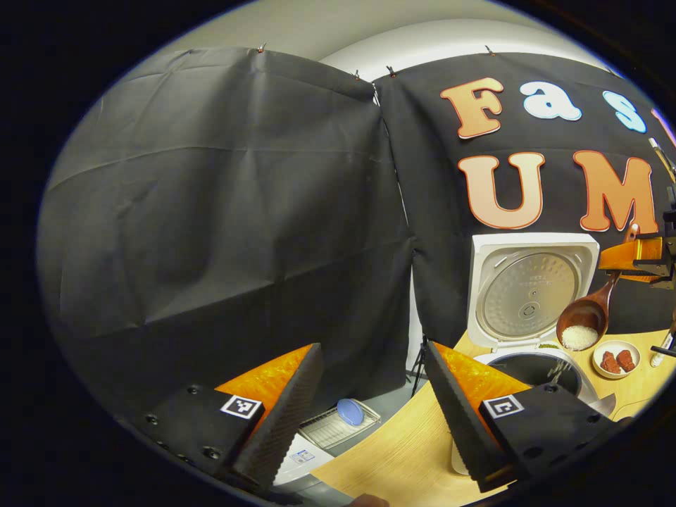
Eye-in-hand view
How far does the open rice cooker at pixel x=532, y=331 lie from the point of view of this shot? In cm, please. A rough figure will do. ~29 cm
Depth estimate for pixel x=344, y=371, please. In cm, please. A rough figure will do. ~86 cm
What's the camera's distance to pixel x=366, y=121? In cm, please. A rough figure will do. ~89 cm
